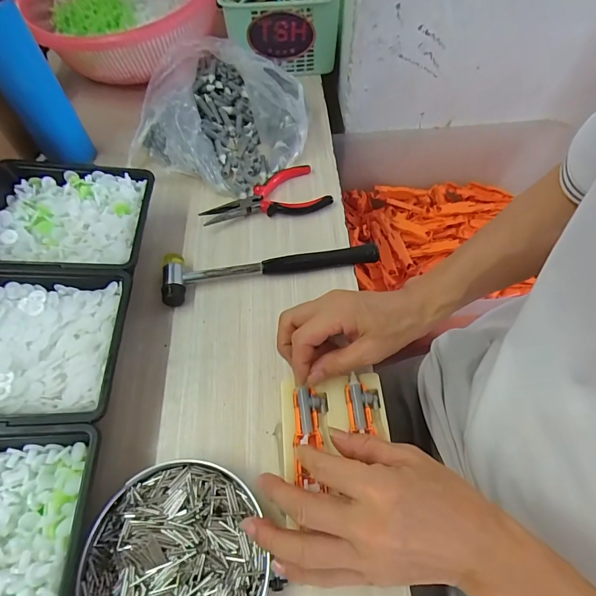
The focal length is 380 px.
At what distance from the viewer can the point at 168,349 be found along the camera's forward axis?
1.271 ft

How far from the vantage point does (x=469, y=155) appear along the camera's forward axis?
27.90 inches

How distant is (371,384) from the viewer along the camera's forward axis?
1.113 feet

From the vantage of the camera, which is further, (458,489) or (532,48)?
(532,48)

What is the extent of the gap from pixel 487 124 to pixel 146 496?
74.2 cm

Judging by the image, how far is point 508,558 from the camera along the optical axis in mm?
223

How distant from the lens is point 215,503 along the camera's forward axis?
11.59 inches

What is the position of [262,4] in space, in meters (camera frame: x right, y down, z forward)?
(-0.052, -0.429, 0.562)

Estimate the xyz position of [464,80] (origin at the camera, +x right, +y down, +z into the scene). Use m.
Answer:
(0.266, -0.346, 0.606)

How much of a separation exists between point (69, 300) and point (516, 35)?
68.9cm

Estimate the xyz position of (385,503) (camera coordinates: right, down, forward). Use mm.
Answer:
(52, 122, 223)

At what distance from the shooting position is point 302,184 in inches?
20.12

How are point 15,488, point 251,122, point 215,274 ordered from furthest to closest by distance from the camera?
point 251,122 > point 215,274 > point 15,488

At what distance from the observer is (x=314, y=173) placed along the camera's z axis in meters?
0.514

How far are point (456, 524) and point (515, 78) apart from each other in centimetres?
66.7

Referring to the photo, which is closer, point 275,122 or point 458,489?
point 458,489

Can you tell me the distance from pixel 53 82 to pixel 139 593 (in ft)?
1.754

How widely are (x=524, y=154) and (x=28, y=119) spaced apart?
31.14 inches

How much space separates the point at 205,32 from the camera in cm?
59.7

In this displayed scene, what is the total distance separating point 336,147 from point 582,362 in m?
0.531

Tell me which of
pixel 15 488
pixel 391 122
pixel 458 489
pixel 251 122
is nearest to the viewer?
pixel 458 489

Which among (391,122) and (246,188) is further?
(391,122)

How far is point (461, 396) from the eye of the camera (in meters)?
0.420
